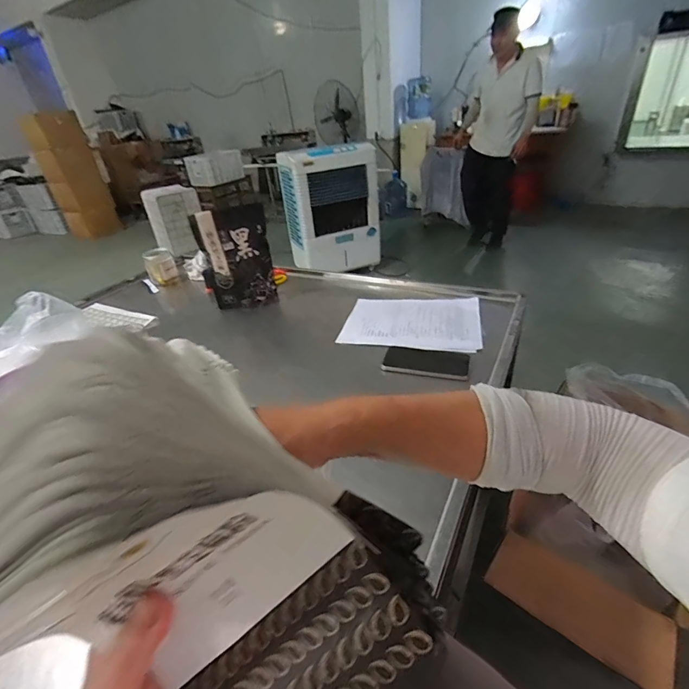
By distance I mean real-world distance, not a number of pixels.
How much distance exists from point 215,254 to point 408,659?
0.960 metres

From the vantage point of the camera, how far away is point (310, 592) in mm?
197

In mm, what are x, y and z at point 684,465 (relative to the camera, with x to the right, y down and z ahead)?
(200, 71, 224)

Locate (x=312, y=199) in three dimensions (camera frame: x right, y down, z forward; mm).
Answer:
(-236, -1059, 2785)

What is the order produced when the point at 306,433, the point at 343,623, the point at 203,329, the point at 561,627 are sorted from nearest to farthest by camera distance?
the point at 343,623 < the point at 306,433 < the point at 561,627 < the point at 203,329

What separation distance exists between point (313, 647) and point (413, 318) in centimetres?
76.5

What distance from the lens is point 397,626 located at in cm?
18.5

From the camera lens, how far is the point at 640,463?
0.806ft

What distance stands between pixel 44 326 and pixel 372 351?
68.1 cm

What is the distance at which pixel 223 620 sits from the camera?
201 mm

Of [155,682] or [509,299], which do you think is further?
[509,299]

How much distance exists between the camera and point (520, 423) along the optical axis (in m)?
0.267

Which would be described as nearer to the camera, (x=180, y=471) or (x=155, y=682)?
(x=180, y=471)

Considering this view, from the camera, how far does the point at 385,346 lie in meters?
0.817

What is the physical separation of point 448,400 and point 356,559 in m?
0.124

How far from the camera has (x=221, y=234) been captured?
3.185ft

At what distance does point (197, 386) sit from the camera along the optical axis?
207 mm

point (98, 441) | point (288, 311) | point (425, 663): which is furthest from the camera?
point (288, 311)

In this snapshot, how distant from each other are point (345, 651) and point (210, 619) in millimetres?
73

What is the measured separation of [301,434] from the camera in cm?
24.0

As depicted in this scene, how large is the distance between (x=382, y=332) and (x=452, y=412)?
605mm

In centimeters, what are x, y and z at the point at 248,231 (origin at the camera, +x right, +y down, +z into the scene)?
(-25.6, -30.1, 101.1)

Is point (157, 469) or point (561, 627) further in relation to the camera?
point (561, 627)
